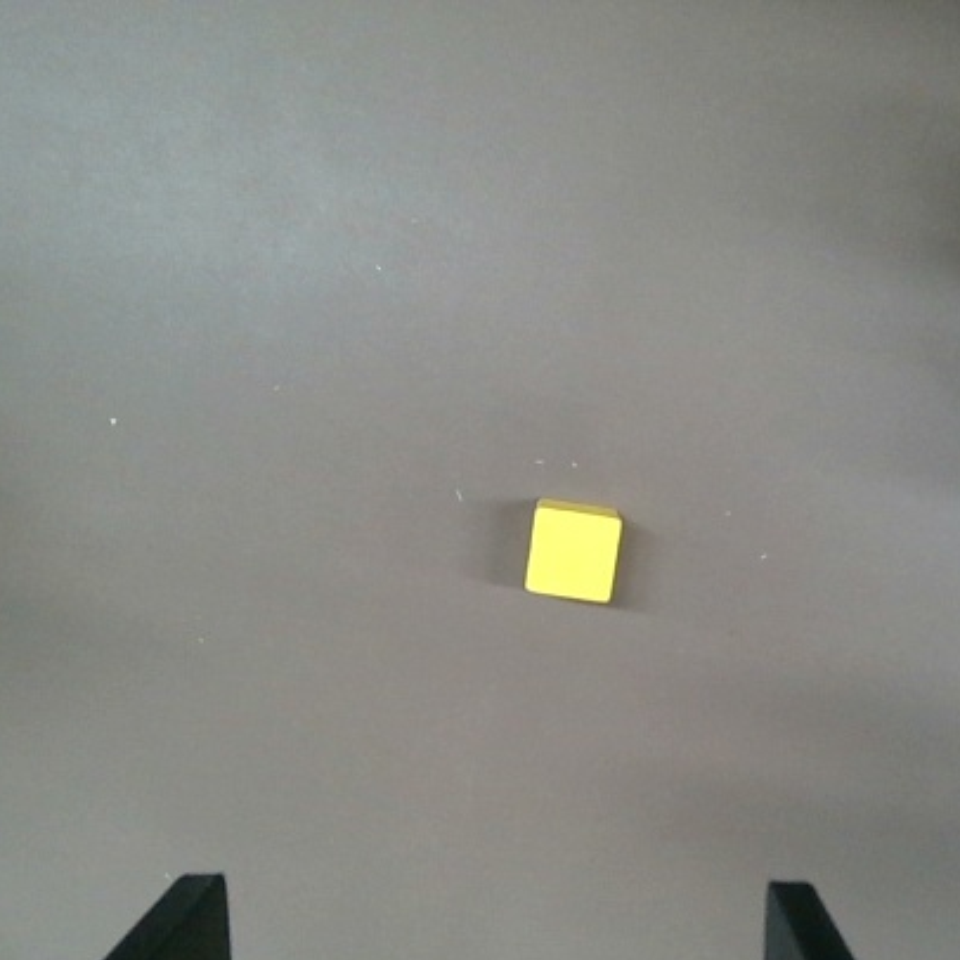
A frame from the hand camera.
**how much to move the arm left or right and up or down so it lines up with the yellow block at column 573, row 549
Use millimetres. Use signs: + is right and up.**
+18, +30

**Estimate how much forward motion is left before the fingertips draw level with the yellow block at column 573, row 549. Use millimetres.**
363

